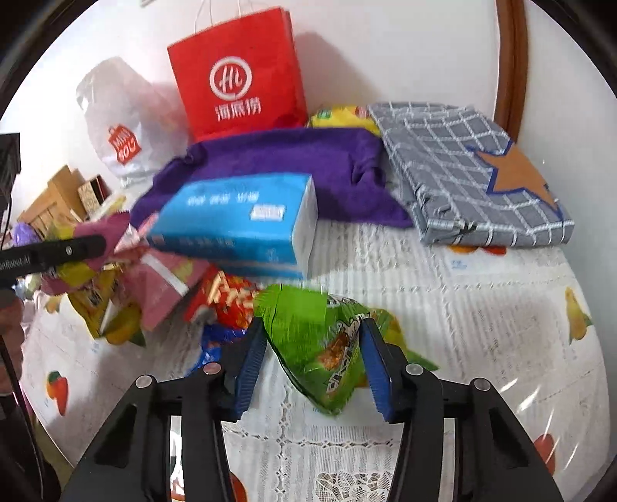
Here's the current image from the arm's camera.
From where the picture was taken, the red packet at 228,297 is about 6.7 inches away.
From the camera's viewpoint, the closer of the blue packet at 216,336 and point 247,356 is point 247,356.
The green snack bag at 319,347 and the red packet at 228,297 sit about 3.6 inches from each other.
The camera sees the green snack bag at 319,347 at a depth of 4.2 inches.
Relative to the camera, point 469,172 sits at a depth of 10.2 inches.
